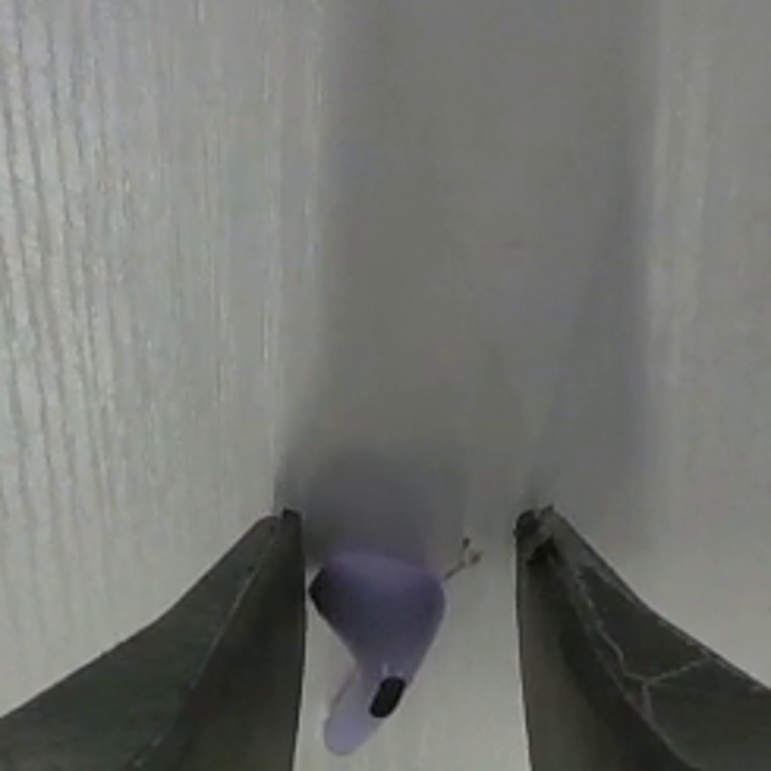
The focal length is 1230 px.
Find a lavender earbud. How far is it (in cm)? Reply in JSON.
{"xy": [379, 599], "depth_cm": 14.9}
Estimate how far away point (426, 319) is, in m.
0.139
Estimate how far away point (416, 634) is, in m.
0.150
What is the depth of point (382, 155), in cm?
13.1
